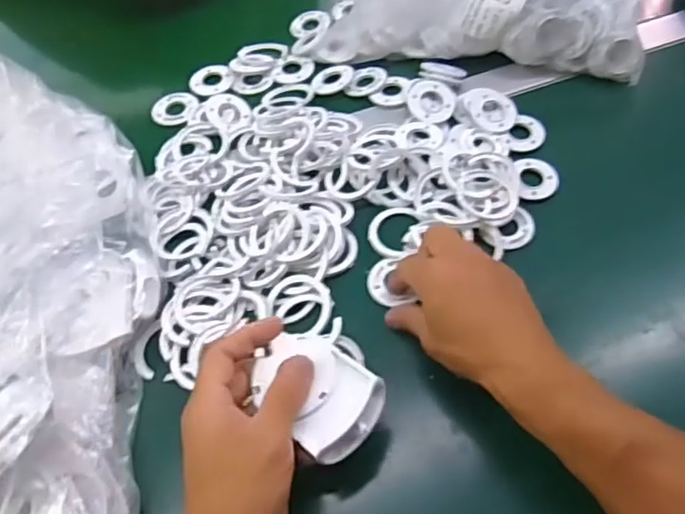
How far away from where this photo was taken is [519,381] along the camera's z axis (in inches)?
13.74

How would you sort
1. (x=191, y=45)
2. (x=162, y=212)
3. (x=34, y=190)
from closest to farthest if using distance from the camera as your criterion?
1. (x=34, y=190)
2. (x=162, y=212)
3. (x=191, y=45)

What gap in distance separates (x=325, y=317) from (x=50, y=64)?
72.4 centimetres

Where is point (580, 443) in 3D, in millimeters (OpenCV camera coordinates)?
(132, 103, 334)

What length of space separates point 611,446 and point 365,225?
25.8cm

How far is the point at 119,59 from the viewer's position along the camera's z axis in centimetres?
95.4

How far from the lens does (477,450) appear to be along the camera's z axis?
42.8 centimetres

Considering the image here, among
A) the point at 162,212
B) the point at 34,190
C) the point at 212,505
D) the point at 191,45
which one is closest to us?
the point at 212,505

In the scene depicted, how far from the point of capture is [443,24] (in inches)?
23.09

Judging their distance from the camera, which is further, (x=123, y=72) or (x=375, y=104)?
(x=123, y=72)

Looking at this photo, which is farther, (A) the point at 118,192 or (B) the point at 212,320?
(A) the point at 118,192

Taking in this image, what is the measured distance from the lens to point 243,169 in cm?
55.1

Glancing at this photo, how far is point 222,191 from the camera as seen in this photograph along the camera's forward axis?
533 mm

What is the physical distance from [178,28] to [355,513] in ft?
2.55

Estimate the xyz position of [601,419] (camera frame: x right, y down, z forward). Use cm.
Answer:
(14.3, 8.9, 32.8)

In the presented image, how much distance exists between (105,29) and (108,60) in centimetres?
4.9

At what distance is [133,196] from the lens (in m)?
0.54

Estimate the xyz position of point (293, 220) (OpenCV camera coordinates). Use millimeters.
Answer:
(-37, -30, 481)

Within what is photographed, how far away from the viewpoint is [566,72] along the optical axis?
579 mm

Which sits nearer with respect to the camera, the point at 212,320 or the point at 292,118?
the point at 212,320

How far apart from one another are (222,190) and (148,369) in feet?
0.52

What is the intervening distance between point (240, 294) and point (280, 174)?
0.12 metres

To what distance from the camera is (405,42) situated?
603 mm
